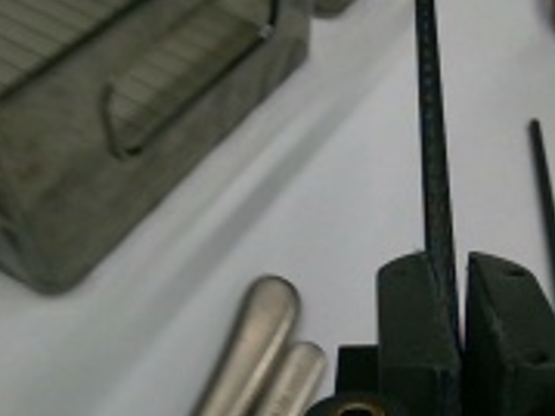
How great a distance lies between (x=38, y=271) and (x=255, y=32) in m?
0.11

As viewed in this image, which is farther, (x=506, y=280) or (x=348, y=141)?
(x=348, y=141)

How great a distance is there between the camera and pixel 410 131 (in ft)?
0.88

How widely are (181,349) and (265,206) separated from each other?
0.06 m

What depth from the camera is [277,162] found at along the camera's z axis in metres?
0.26

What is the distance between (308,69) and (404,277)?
0.21 m

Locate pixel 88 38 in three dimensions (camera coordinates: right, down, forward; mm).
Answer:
(-44, -40, 176)

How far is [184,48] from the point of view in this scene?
242mm

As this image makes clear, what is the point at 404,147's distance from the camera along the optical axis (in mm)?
263

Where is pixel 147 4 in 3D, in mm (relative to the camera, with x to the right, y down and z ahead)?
(-32, -52, 187)

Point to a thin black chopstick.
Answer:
[432, 113]

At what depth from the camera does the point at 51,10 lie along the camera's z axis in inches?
12.12

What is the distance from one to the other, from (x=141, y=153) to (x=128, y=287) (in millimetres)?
42

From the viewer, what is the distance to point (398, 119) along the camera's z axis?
0.896ft

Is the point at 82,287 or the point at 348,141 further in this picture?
the point at 348,141

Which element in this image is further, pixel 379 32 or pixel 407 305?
pixel 379 32

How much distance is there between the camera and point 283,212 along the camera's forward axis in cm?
24.1

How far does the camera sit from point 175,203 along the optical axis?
24.3 centimetres
